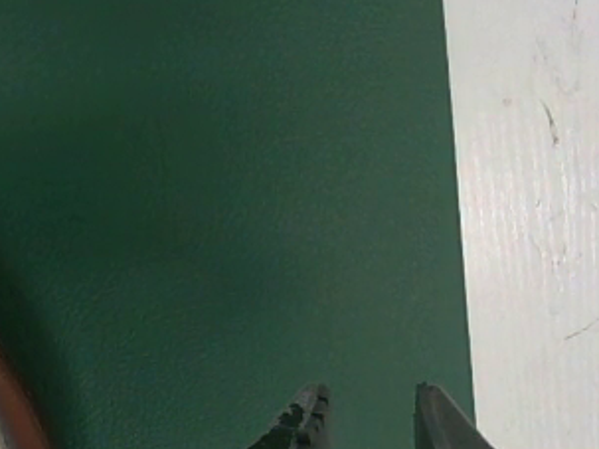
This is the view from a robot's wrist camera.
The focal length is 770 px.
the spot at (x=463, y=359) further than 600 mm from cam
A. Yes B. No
B.
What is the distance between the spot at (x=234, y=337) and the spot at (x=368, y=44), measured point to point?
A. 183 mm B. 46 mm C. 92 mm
C.
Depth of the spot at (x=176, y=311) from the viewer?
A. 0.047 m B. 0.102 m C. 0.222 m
C.
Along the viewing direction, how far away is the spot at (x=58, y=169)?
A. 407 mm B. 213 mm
B.
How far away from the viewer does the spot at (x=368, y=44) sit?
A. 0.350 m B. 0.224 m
B.
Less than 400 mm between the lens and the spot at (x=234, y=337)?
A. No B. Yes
B.
